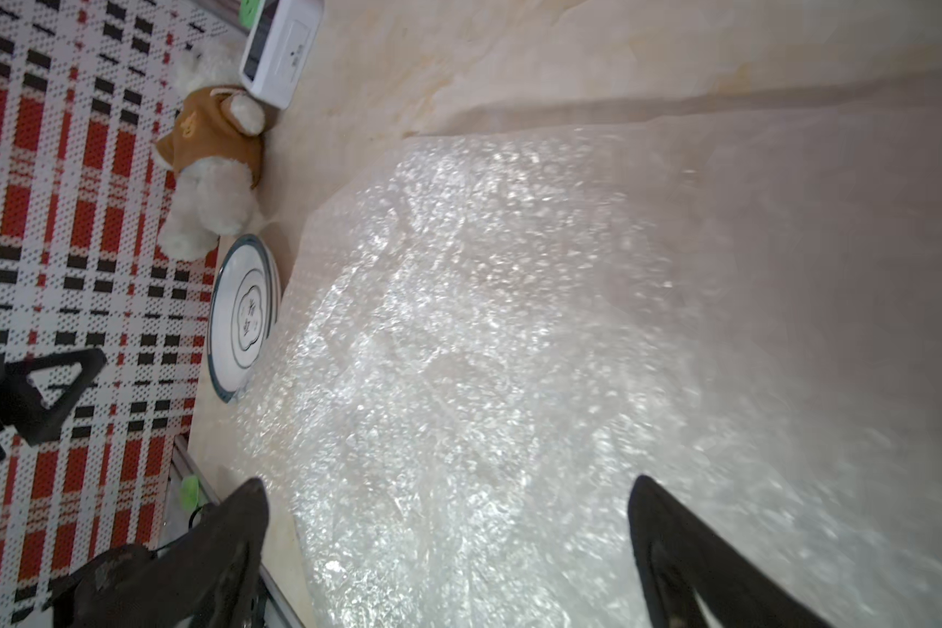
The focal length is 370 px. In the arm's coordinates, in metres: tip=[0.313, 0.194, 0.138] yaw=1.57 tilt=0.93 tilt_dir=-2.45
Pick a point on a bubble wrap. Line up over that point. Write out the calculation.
Bubble wrap: pixel (573, 309)
Going straight down, the gripper lands at: (595, 445)
Gap right in the image ≈ -0.005 m
Gap up in the image ≈ 0.066 m
Image right, in the arm's axes = (cos(yaw), sin(yaw)) = (cos(1.57), sin(1.57)) = (0.001, 1.000)
Image up, in the arm's axes = (-sin(yaw), cos(yaw)) = (-1.000, 0.001)
Move = gap right × image right + gap up × image up = -0.005 × (0.001, 1.000) + 0.066 × (-1.000, 0.001) = (-0.066, -0.005) m
Goal = tip + move = (0.313, 0.194) + (-0.066, -0.005) = (0.247, 0.189) m
Distance to move = √((-0.066)² + (-0.005)²) = 0.066 m
Lined up before the move (within 0.02 m)? 0.066 ≥ 0.02, so no
